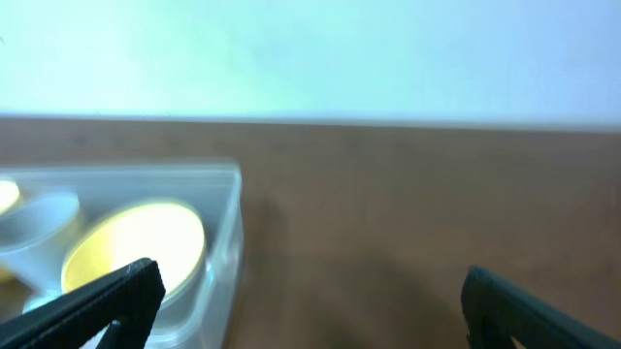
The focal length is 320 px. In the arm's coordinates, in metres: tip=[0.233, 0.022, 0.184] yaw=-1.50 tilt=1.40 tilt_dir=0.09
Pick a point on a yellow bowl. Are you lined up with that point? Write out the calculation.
Yellow bowl: at (153, 231)
Where the gripper would land, going straight down: below the image
Gap right in the image ≈ -0.170 m
Gap up in the image ≈ 0.169 m
Image right, in the arm's axes = (cos(yaw), sin(yaw)) = (cos(-1.50), sin(-1.50)) = (0.071, -0.997)
Image up, in the arm's axes = (-sin(yaw), cos(yaw)) = (0.997, 0.071)
Move = gap right * image right + gap up * image up = -0.170 * (0.071, -0.997) + 0.169 * (0.997, 0.071) = (0.156, 0.181) m
New position = tip + move = (0.233, 0.022) + (0.156, 0.181) = (0.389, 0.203) m
Distance to move = sqrt(0.156^2 + 0.181^2) = 0.239 m
Lined up (within 0.02 m)? 0.239 >= 0.02, so no
